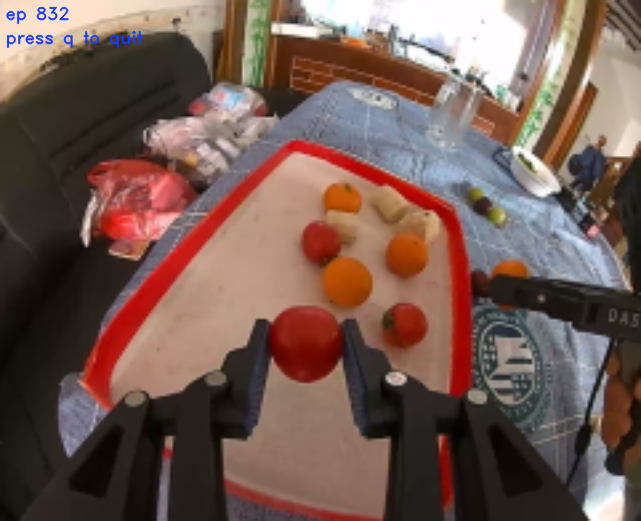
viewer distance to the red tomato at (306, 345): 10.1 cm.
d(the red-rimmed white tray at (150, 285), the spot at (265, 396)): 9.2 cm.
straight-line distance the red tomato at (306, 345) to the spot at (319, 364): 1.0 cm.
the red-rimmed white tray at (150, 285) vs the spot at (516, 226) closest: The red-rimmed white tray at (150, 285).
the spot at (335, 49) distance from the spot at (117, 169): 98.8 cm.
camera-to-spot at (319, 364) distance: 10.2 cm.
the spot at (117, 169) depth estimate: 46.5 cm.
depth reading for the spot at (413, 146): 43.3 cm.
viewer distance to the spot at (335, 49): 91.9 cm.
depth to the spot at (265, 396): 13.9 cm.
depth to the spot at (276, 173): 26.3 cm.
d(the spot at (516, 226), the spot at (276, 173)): 36.2 cm.
